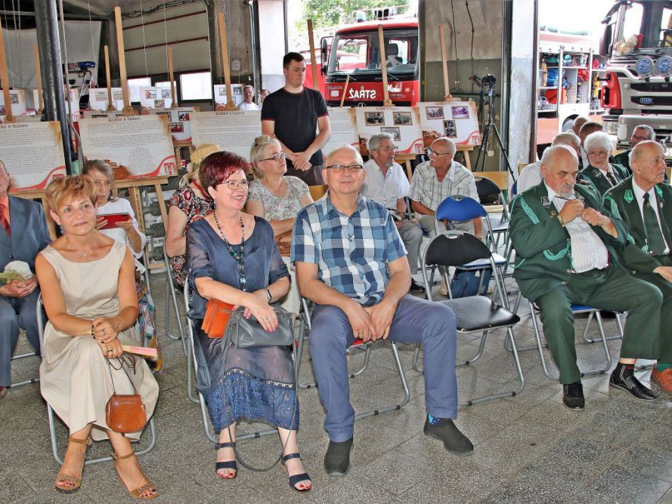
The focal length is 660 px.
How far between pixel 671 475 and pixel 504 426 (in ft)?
2.26

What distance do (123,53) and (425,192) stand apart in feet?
9.17

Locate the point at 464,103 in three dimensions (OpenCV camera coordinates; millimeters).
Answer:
(1480, -1706, 7539)

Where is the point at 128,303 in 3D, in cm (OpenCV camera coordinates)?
(-88, 22, 280)

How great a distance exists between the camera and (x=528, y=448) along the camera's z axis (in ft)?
9.05

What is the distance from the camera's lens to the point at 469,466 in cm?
264

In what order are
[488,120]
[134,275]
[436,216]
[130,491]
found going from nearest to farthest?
[130,491], [134,275], [436,216], [488,120]

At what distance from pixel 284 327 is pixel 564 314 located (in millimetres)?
1401

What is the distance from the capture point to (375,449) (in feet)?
9.16

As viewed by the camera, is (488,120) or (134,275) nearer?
(134,275)

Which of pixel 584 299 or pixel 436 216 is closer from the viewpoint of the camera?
pixel 584 299

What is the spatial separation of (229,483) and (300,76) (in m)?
3.38

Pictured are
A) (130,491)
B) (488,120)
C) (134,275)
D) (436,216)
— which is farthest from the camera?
(488,120)

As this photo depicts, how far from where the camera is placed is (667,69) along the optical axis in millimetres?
9102

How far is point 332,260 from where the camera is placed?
3014 millimetres

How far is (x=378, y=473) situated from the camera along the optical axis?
2600mm

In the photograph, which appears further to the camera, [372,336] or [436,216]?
[436,216]

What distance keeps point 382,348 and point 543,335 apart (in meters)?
1.06

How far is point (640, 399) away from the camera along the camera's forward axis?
3.21 meters

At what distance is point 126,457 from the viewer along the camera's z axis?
2.56 metres

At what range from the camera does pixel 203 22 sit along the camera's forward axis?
15469 millimetres

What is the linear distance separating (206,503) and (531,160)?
757 centimetres

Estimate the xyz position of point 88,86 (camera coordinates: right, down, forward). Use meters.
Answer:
(-6.10, -4.09, 16.20)
